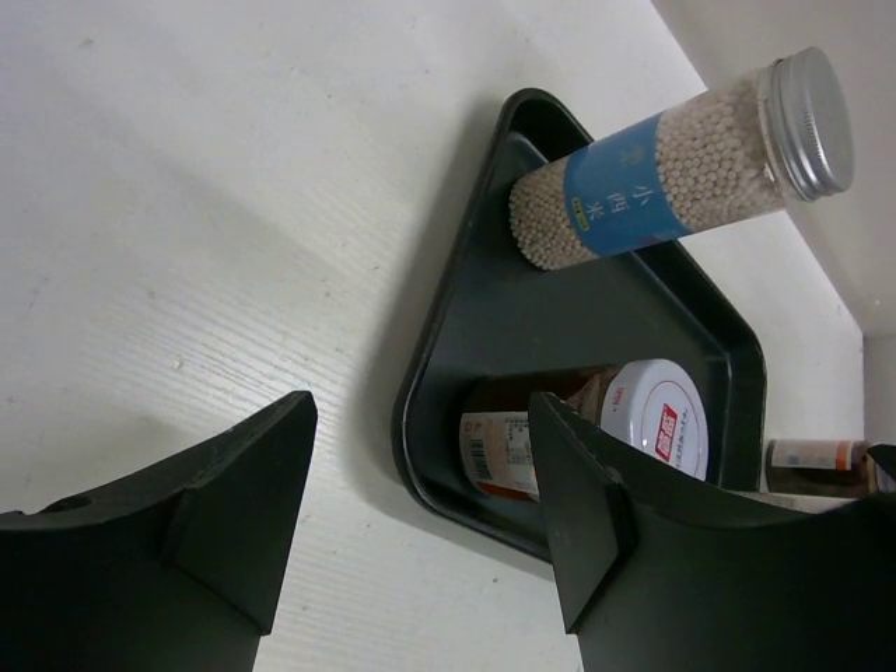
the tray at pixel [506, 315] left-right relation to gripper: Right.
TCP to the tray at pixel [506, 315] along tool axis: 4.7 inches.
